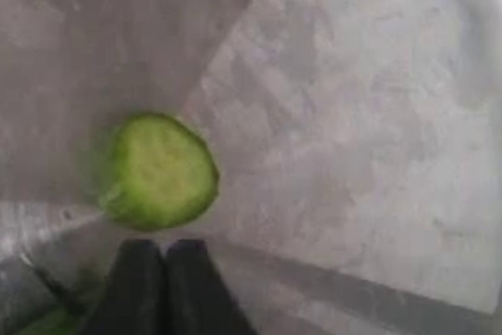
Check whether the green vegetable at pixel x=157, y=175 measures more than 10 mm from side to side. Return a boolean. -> True
